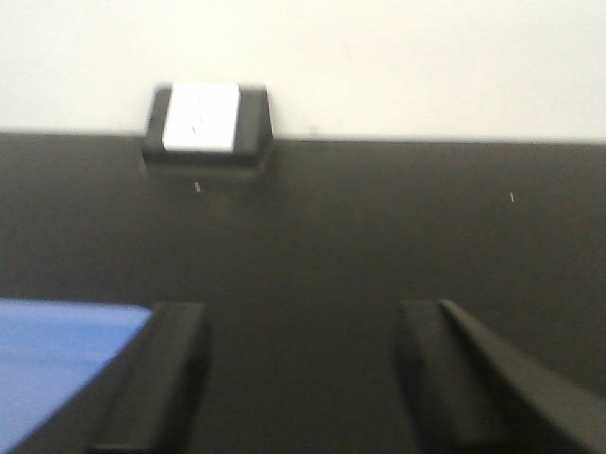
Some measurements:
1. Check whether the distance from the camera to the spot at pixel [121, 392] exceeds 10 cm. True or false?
false
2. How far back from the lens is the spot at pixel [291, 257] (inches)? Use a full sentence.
From the lens, the spot at pixel [291, 257] is about 17.2 in away.
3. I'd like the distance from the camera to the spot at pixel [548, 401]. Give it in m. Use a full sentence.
The distance between the lens and the spot at pixel [548, 401] is 0.071 m.
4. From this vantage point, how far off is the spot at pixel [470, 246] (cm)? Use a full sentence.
The spot at pixel [470, 246] lies at roughly 43.5 cm from the camera.
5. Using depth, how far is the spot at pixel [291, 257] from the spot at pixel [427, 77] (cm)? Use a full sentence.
The spot at pixel [291, 257] and the spot at pixel [427, 77] sit about 29.6 cm from each other.
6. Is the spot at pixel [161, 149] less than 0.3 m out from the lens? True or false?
false
